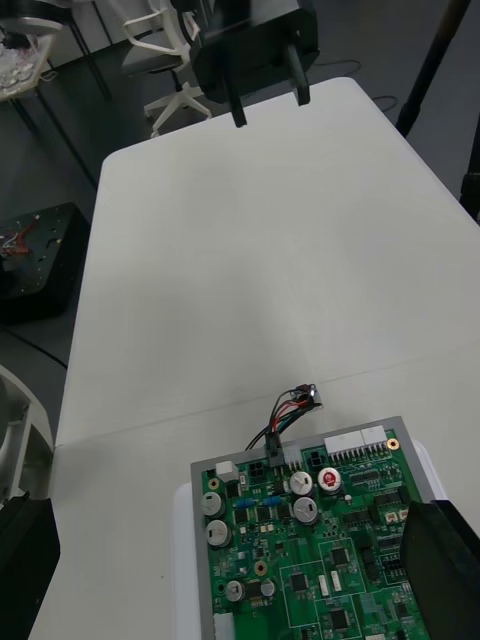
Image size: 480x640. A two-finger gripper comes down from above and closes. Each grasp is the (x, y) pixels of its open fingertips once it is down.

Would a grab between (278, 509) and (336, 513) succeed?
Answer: Yes

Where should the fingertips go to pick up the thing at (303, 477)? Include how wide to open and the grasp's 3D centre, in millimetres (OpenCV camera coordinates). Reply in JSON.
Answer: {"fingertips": [[294, 464], [319, 538]], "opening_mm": 57, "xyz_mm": [57, 141, 310]}

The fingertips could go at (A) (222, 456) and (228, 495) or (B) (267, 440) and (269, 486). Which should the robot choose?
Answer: A

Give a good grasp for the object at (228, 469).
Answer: [[228, 455], [231, 494]]

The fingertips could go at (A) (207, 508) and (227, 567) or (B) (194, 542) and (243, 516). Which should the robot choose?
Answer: B

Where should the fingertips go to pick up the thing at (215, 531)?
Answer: [[184, 552], [257, 517]]

